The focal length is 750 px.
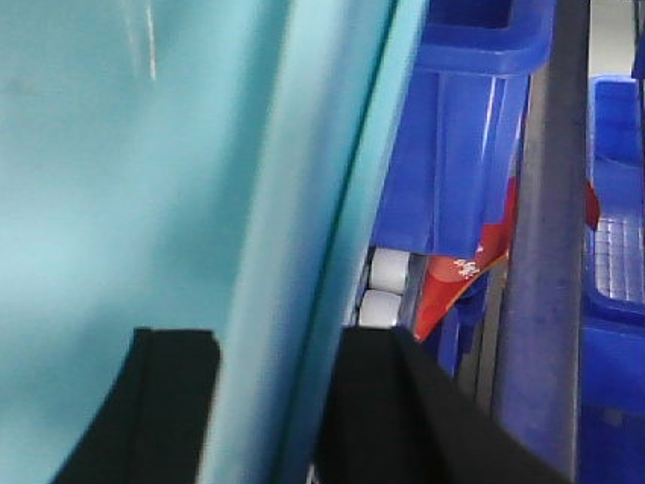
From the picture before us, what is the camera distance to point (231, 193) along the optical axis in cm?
19.6

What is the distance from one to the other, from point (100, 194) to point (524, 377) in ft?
0.792

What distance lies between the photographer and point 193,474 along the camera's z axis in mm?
83

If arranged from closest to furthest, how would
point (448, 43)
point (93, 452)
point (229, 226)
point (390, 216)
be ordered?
point (93, 452)
point (229, 226)
point (448, 43)
point (390, 216)

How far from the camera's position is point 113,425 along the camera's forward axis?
0.088m

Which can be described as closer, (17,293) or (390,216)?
(17,293)

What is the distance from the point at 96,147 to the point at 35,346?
5.6cm

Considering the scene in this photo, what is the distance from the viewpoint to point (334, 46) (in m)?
0.101

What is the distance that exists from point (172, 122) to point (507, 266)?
0.859 ft

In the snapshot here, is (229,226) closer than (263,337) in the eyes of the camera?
No

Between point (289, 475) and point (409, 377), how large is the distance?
0.021 meters

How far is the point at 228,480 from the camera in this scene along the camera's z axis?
0.307ft

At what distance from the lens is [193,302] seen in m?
0.198

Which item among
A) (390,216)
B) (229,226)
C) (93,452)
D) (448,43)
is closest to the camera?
(93,452)

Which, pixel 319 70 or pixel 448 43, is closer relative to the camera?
pixel 319 70

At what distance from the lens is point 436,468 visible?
8.5 centimetres

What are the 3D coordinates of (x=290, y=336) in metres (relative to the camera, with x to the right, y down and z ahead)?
(-0.004, 0.012, 0.101)

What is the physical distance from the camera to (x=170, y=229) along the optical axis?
0.199 metres

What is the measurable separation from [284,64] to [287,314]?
34 mm

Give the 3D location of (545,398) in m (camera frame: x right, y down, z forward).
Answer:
(0.102, 0.071, 0.363)

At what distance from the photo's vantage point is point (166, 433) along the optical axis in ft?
0.288

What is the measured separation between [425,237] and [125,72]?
29.0 centimetres

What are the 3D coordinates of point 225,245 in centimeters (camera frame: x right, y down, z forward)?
(-2.5, 0.1, 19.6)
